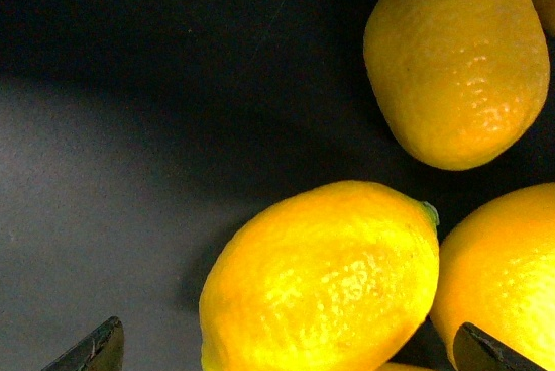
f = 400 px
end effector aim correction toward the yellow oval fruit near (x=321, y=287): Right: 9mm, then up: 10mm
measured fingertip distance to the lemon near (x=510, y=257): 72mm
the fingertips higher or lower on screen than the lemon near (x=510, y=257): Lower
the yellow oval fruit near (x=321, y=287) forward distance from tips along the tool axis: 7mm
